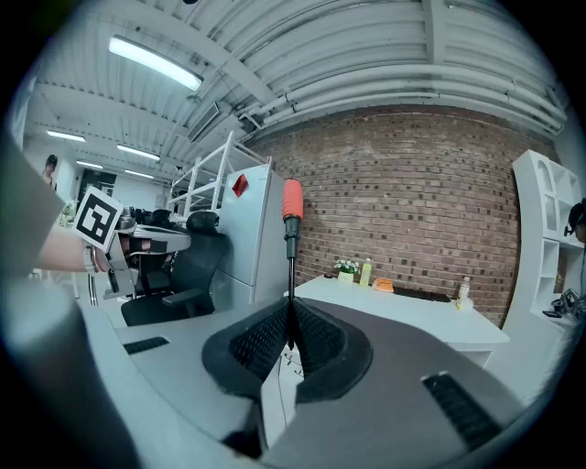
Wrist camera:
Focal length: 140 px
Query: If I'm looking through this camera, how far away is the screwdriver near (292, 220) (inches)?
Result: Close to 4.6 inches.
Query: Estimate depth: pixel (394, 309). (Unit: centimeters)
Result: Roughly 59.5 centimeters from the viewpoint.
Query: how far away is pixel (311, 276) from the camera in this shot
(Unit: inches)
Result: 50.8 inches, roughly.
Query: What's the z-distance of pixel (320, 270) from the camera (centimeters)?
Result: Depth: 125.0 centimeters.
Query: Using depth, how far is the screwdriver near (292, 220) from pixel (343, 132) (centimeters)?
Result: Somewhere around 159.3 centimeters.
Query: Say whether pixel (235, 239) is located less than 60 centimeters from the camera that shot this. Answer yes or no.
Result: No
